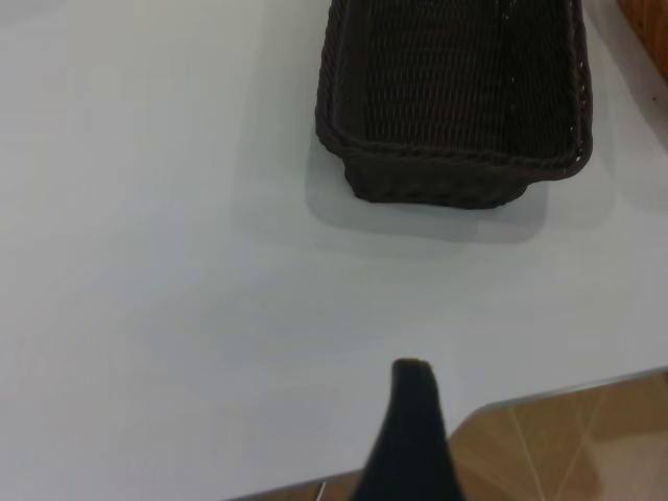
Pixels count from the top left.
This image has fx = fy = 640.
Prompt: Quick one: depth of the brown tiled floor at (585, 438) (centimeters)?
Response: About 115.8 cm.

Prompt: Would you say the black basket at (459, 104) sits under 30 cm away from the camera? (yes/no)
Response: no

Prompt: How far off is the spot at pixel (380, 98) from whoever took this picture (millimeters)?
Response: I'd say 591 mm.

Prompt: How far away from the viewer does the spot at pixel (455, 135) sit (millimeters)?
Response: It's roughly 573 mm from the lens.

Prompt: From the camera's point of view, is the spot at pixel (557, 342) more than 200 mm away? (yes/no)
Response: yes

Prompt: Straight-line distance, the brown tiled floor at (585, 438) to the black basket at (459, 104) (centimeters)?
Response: Straight line: 80.5 cm.

